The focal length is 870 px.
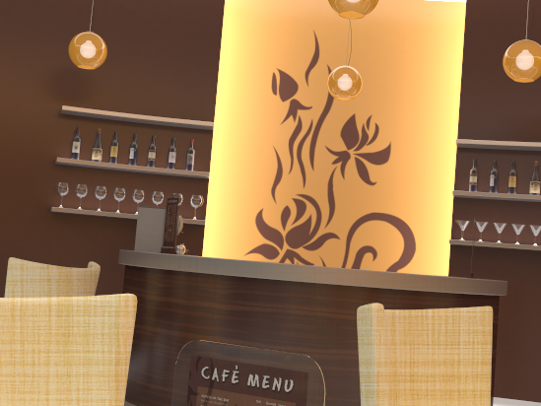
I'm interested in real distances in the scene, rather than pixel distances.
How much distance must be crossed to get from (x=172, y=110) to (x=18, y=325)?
607cm

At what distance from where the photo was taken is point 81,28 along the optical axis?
7.78m

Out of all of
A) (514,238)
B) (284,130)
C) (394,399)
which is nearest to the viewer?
(394,399)

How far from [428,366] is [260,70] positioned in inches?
239

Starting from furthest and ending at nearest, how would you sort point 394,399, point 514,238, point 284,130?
point 284,130, point 514,238, point 394,399

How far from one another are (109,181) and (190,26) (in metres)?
1.60

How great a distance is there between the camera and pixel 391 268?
8.47 metres

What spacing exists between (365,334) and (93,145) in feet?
18.3

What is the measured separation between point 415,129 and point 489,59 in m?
1.12

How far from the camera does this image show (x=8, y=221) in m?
7.52

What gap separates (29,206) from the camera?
7590 mm

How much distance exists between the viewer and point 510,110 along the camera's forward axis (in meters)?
7.64

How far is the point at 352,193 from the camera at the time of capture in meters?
8.56

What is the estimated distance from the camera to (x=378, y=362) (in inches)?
100

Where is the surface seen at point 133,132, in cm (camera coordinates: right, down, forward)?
(-123, -63, 785)

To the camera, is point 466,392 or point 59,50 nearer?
point 466,392

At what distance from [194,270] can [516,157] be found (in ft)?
11.4

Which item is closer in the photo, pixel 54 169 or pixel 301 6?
pixel 54 169

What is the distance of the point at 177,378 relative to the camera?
1.09m

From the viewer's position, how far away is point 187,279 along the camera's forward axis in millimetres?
5575

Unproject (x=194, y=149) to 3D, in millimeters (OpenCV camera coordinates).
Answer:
(-686, -487, 7920)

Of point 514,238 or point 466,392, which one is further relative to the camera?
point 514,238

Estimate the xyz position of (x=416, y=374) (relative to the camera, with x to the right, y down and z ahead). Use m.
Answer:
(0.50, 0.58, 2.96)
